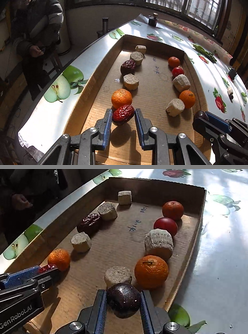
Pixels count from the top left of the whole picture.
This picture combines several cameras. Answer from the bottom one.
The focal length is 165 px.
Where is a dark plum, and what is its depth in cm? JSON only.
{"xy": [124, 300], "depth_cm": 11.2}
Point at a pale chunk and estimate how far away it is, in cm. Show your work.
Position in the image: (118, 275)
Edge pixels: (104, 278), (131, 273)
Apparent size = √((131 - 104)² + (278 - 273)²) = 27 px
Real size ≈ 2.8 cm
Depth = focal length · real size / apparent size = 165 · 2.8 / 27 = 17.1 cm
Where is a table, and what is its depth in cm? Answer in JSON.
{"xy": [244, 227], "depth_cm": 20.9}
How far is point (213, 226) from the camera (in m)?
0.224
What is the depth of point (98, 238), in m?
0.250
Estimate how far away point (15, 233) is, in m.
0.823
